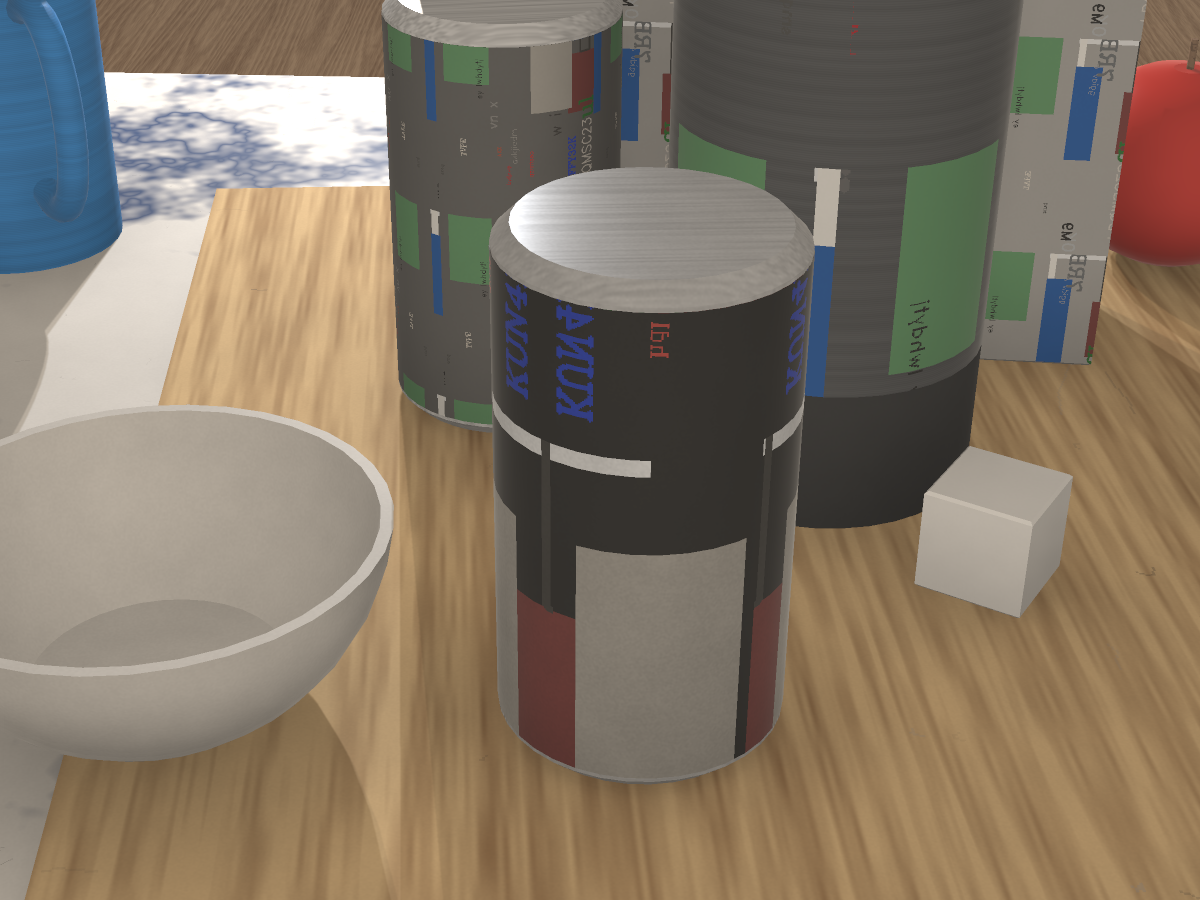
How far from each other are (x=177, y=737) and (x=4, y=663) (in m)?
0.039

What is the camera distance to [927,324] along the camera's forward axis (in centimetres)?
49.4

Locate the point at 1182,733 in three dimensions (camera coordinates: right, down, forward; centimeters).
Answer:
(13.4, 6.5, 44.2)

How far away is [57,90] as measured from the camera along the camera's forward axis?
0.602m

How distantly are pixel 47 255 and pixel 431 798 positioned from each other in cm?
31.9

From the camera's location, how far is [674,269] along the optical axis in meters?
0.368

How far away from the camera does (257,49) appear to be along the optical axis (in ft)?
9.767

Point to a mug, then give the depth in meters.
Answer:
(27, 140), 0.639 meters

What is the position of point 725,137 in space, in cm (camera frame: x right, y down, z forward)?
(3.1, -7.7, 47.6)

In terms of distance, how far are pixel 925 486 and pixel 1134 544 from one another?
57 millimetres

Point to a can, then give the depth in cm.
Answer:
(646,466), 38.0 cm

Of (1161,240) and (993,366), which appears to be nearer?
(993,366)

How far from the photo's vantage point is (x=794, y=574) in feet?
1.634

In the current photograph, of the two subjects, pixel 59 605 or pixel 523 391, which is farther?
pixel 59 605

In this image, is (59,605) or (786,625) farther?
(59,605)

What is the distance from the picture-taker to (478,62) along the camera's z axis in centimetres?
50.2

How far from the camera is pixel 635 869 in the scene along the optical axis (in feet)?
1.315

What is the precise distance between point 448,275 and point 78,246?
0.629ft

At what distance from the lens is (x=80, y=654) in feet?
1.501
